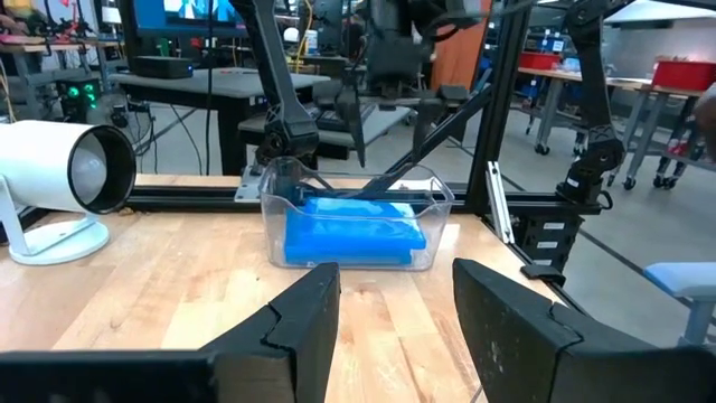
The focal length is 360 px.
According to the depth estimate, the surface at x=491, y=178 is 645 mm from the camera.
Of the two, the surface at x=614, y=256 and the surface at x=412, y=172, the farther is the surface at x=614, y=256.
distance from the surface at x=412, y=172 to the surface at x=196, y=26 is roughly 867 mm
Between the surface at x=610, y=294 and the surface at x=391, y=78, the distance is 1993 mm.
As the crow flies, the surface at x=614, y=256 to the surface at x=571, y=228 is 1860 mm.
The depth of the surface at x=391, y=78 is 396 mm.
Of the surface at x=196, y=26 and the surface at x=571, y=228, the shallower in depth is the surface at x=571, y=228.
